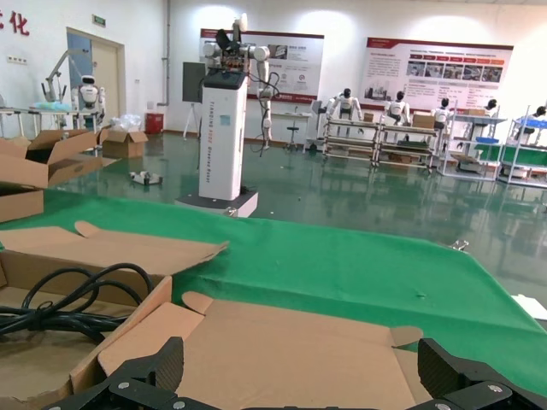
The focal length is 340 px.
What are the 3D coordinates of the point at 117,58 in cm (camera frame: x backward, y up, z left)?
(-606.5, 271.9, 288.4)

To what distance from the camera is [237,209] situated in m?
2.47

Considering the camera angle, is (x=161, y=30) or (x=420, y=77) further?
(x=161, y=30)

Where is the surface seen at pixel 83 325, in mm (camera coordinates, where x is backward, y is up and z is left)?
(-356, -128, 206)

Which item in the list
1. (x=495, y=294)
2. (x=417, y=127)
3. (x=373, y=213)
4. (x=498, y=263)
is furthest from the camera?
(x=417, y=127)

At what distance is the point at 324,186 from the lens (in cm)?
461.4

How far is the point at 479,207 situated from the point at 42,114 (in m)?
5.89

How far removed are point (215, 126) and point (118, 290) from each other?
2182 mm

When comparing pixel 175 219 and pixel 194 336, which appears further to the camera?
pixel 175 219

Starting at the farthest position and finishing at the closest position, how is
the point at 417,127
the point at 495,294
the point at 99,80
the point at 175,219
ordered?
the point at 417,127, the point at 99,80, the point at 175,219, the point at 495,294

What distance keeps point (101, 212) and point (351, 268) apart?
0.56 m

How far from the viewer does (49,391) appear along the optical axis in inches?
9.62

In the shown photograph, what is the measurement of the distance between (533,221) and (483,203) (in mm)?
645

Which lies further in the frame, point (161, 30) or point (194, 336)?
point (161, 30)

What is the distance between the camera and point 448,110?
623.9 centimetres

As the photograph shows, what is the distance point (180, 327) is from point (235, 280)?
0.533ft

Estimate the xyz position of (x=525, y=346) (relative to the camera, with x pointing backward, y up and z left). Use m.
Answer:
(-0.438, -0.184, -0.331)

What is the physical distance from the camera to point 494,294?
560 millimetres

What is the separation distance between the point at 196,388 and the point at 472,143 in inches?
268.40

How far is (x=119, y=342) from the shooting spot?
0.991ft

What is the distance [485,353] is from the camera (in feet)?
1.38

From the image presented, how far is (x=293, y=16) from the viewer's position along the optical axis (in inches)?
251.17

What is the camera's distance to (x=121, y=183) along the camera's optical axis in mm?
3938
